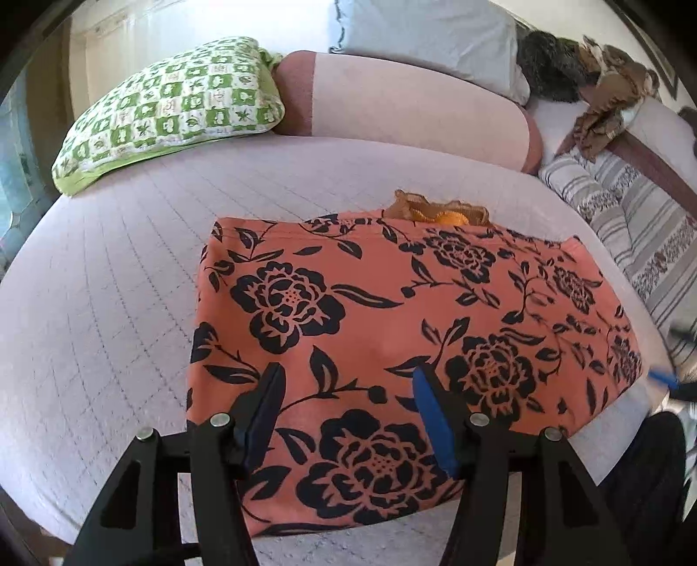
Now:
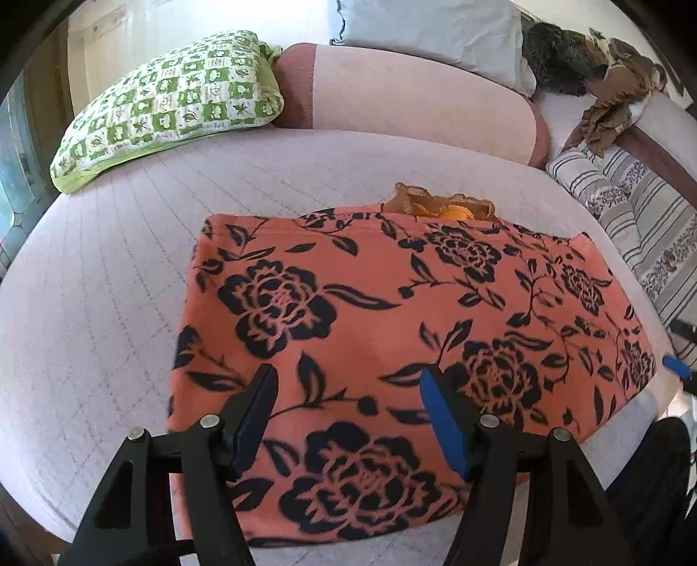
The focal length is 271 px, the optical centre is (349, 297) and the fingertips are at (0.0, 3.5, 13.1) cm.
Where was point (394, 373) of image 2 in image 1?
[399, 365]
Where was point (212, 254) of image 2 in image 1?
[223, 256]
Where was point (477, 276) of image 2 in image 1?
[473, 277]
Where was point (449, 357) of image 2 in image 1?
[449, 350]
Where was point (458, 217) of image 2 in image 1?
[454, 223]
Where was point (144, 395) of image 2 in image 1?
[157, 392]
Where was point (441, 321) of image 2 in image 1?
[441, 318]
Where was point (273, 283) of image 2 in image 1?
[283, 283]
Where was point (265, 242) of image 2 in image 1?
[273, 245]
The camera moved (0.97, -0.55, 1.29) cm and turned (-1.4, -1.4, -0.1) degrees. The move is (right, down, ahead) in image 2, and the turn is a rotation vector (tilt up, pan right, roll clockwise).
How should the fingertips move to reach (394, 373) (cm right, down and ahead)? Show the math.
In image 1: (399, 365)
Lens distortion: small
With the camera's turn undone = (399, 365) rotated by (1.4, 1.4, 0.1) degrees = (405, 358)
Disparity in y = 358 - 373 = -15 px
Pixels from centre = 358 - 297 = 61 px
Depth = (focal length * move down - pixels from centre * move ahead) / disparity = (271 * (-0.55) - 61 * 1.29) / (-15) = (-149.05 - 78.69) / (-15) = -227.74 / (-15) = 15.2 cm
Right of the camera ≈ 2.6 cm
Down from the camera ≈ 4.4 cm
From the fingertips = (right, down, depth) - fingertips = (2.6, 4.4, 15.2) - (0.0, 3.5, 13.1) = (2.6, 0.9, 2.1) cm
Between the fingers? no
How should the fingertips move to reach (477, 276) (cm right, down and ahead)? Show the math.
In image 1: (473, 277)
Lens distortion: small
With the camera's turn undone = (473, 277) rotated by (1.4, 1.4, 0.1) degrees = (481, 270)
Disparity in y = 270 - 276 = -6 px, too small to triangulate
Depth ≈ 22.0 cm
Right of the camera ≈ 11.3 cm
Down from the camera ≈ -1.9 cm
From the fingertips = (right, down, depth) - fingertips = (11.3, -1.9, 22.0) - (0.0, 3.5, 13.1) = (11.3, -5.4, 8.9) cm
Between the fingers? no
